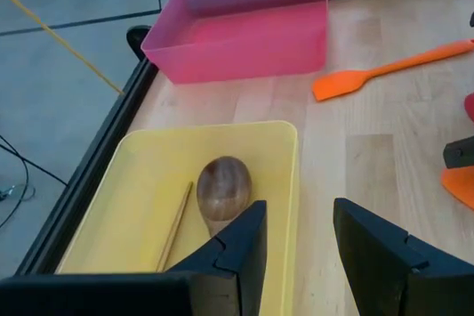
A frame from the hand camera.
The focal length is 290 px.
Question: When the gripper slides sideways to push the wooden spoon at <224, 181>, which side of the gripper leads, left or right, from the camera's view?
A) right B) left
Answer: B

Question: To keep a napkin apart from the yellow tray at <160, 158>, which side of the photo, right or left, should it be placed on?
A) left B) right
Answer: B

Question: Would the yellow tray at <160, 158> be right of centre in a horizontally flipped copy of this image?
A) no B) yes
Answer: B

